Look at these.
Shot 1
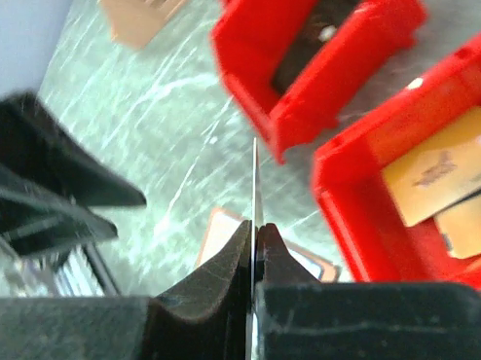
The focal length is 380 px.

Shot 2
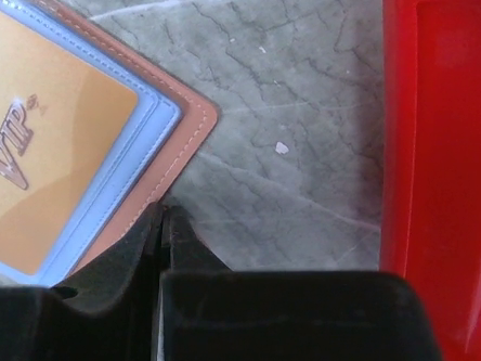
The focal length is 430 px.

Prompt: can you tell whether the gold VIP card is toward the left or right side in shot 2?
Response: left

